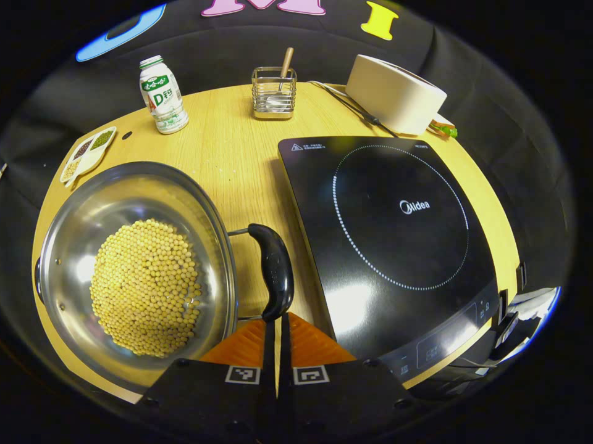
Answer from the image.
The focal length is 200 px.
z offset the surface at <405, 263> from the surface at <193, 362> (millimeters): 107
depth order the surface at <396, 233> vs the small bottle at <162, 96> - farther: small bottle at <162, 96>
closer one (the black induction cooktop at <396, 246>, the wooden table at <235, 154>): black induction cooktop
